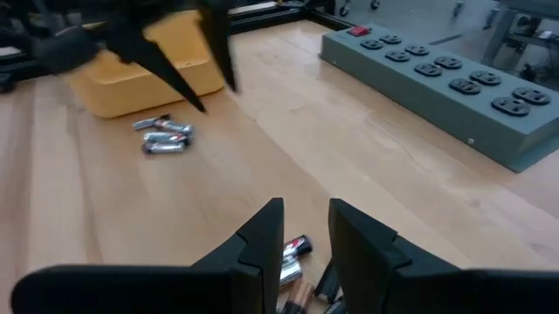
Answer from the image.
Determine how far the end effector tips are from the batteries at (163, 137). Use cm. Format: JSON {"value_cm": 24.2}
